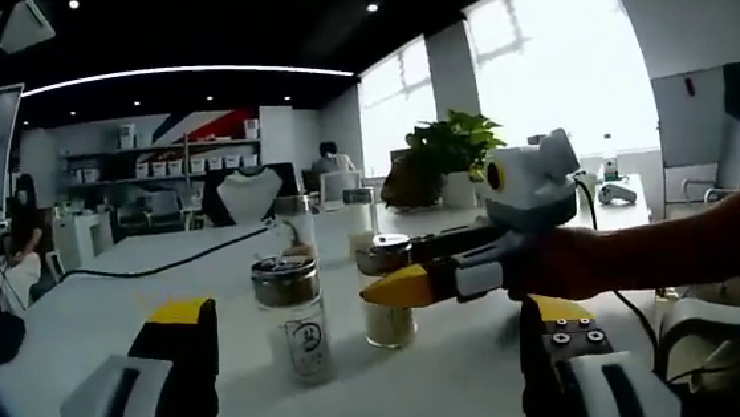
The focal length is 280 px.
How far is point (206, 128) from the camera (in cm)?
446.9
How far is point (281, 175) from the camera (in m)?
1.23
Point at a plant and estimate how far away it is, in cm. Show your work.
Location: (448, 146)
Endpoints: (450, 172), (460, 111)
Size in the image = sqrt((460 - 450)**2 + (172 - 111)**2) = 62 px
Actual size ~ 22.8 cm
Distance = focal length * actual size / size in the image = 280 * 22.8 / 62 = 103.0 cm
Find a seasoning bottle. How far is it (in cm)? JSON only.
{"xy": [287, 287], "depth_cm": 15.0}
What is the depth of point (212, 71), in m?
3.85
